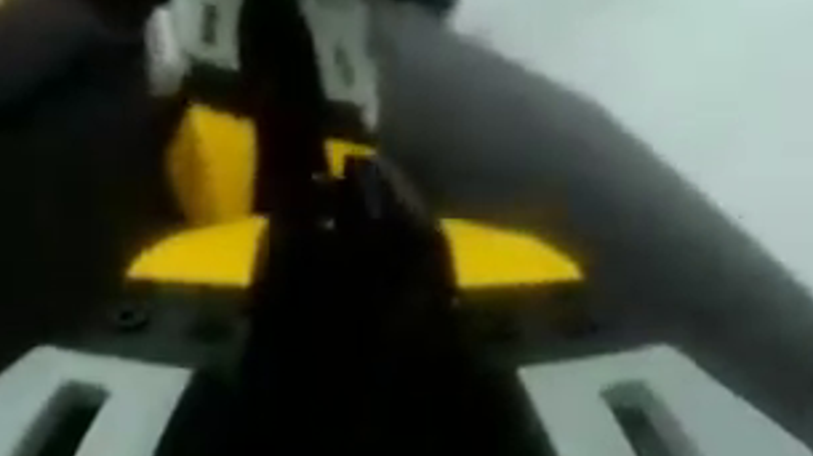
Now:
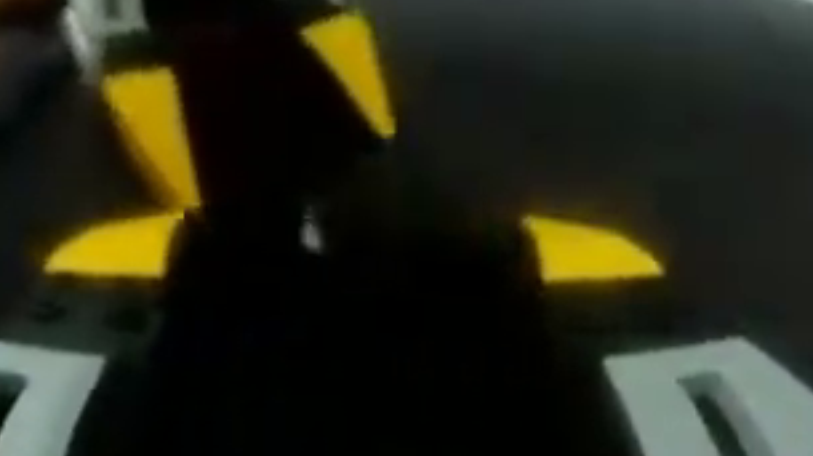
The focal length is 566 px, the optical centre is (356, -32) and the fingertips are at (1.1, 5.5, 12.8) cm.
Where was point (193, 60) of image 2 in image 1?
[260, 117]
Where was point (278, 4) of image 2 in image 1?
[322, 101]
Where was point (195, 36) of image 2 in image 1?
[266, 94]
